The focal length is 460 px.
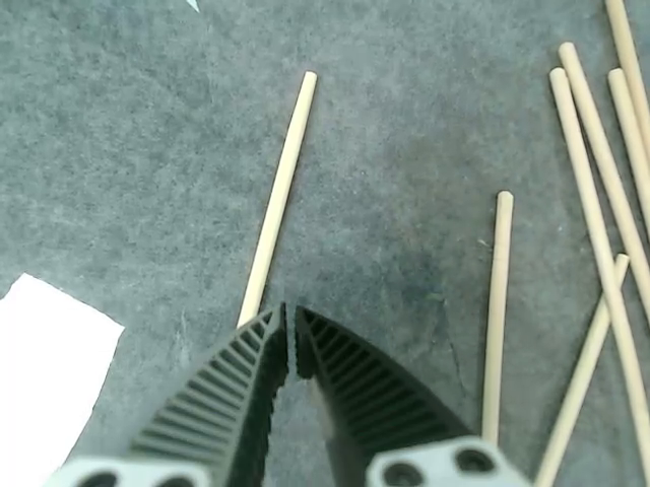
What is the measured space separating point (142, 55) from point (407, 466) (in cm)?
14.7

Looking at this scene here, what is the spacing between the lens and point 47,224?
148 millimetres

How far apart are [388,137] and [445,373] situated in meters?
0.091

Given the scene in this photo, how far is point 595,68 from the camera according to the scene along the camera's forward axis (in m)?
0.187

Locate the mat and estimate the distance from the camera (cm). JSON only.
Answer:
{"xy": [407, 123], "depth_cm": 17.1}

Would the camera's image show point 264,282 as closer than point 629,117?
Yes

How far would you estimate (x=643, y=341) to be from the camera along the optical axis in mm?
189

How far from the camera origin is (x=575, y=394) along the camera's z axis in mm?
180

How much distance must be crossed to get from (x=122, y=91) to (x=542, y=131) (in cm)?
15.6

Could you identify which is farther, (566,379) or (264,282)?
(566,379)

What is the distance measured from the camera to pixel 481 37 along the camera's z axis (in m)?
0.177

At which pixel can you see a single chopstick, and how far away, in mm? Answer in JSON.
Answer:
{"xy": [276, 199], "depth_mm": 160}

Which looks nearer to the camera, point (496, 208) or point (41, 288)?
point (41, 288)

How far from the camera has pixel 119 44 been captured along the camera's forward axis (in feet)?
0.500

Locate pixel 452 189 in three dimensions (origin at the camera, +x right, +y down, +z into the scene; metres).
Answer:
(0.049, -0.021, 0.174)

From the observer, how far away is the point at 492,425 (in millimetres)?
173

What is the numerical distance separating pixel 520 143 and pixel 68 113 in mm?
163

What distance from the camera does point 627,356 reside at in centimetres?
18.7

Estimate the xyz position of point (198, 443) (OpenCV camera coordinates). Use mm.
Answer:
(-22, 35, 82)
